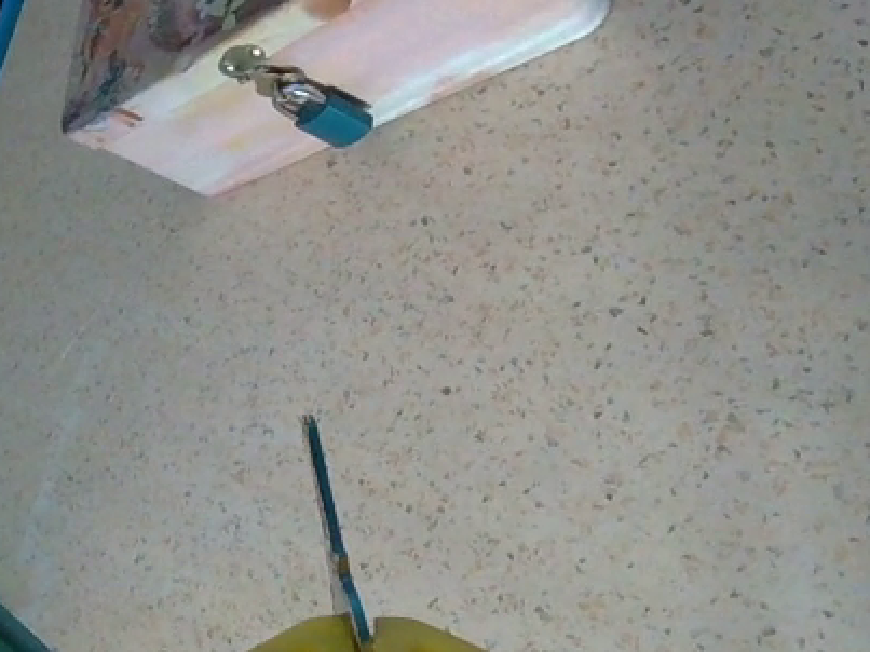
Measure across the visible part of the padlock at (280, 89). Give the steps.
True span ≈ 7.0 cm
Endpoints: (221, 59), (365, 132)
Span in the image = √((365 - 221)² + (132 - 59)²) = 161 px
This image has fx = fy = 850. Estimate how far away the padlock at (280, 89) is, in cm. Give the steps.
Depth = focal length · true span / span in the image = 850 · 7.0 / 161 = 37.0 cm
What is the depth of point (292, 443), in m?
0.37
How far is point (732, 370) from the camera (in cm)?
25.2
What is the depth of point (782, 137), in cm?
25.8
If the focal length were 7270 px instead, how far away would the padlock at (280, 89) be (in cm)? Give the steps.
Depth = focal length · true span / span in the image = 7270 · 7.0 / 161 = 316.1 cm
